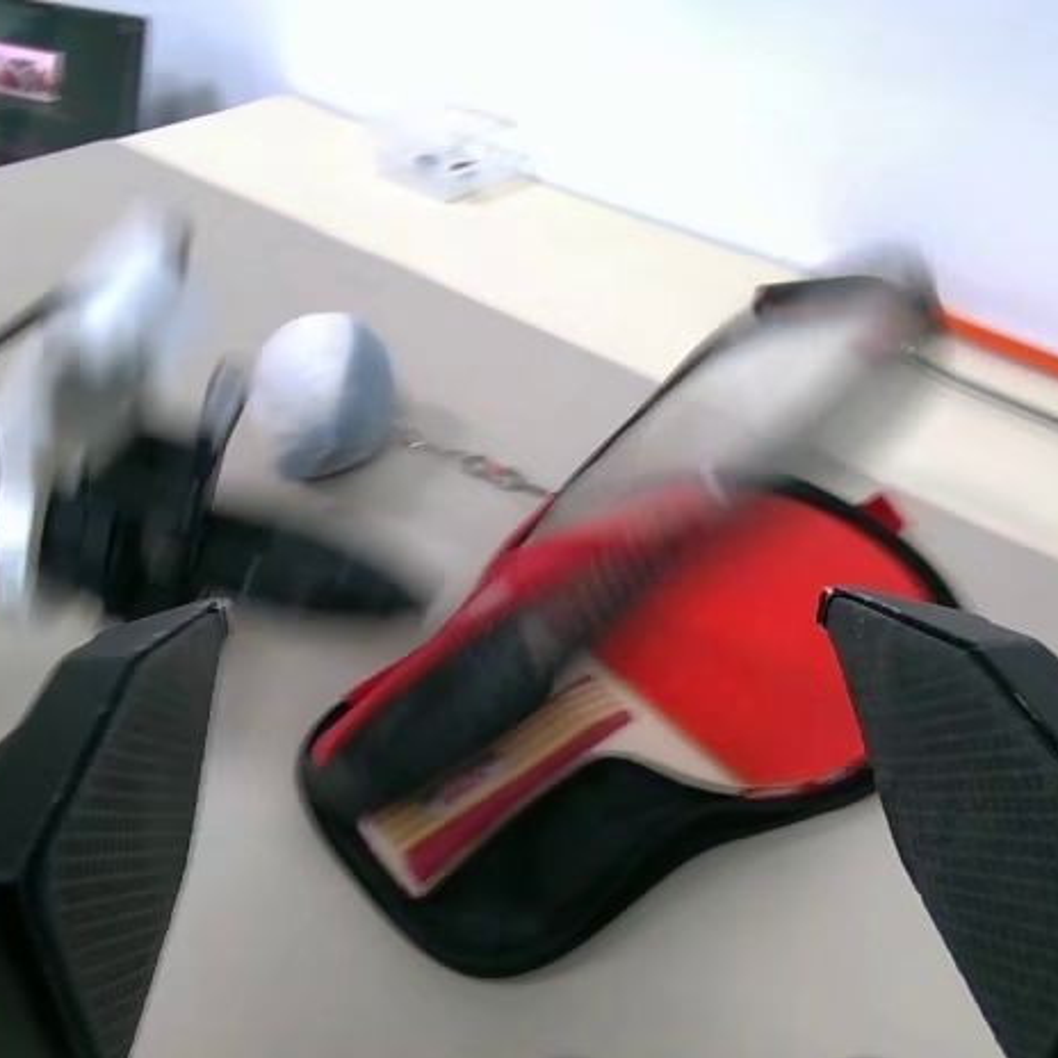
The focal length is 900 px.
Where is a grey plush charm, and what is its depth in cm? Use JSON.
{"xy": [320, 400], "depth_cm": 37.7}
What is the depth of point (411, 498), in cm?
40.8
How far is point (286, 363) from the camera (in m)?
0.384
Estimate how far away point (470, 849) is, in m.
0.275
